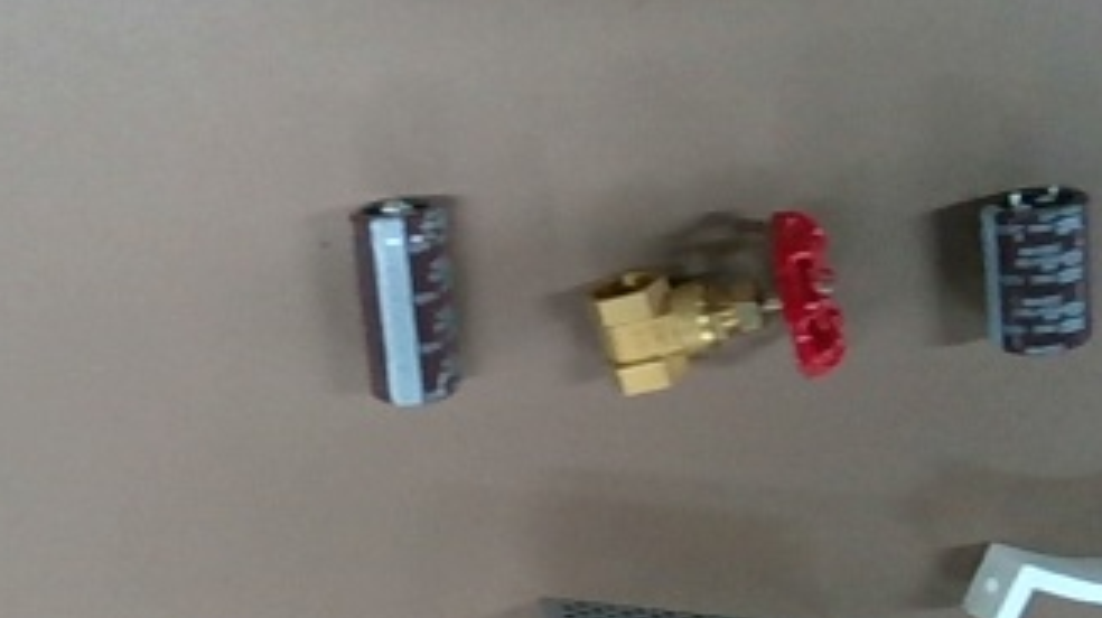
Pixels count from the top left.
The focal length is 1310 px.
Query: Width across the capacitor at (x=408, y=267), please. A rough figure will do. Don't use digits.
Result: One inch
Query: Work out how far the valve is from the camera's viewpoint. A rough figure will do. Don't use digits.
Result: Sixteen inches
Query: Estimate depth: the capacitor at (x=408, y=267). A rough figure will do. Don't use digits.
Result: Sixteen inches
